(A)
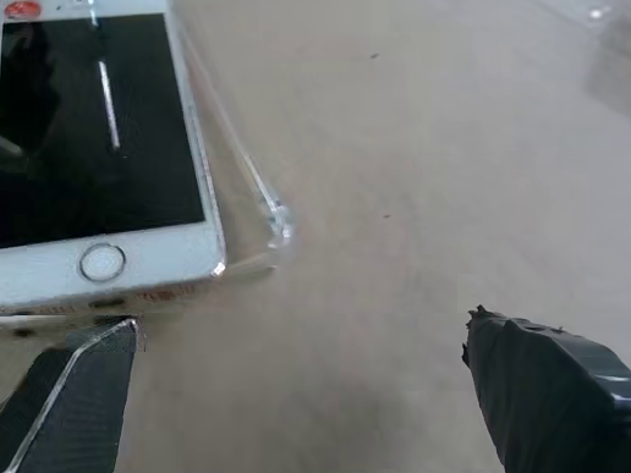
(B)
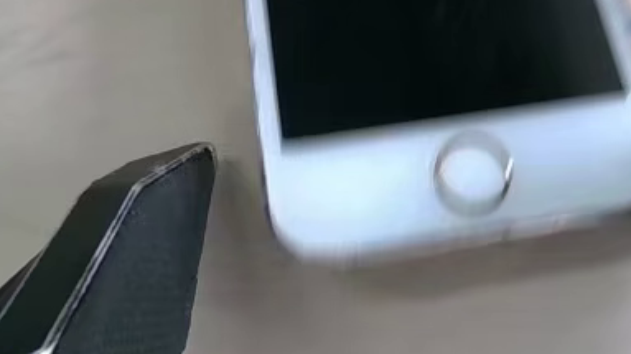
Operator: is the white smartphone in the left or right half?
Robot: right
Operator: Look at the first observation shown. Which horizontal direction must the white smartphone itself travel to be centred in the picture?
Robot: right
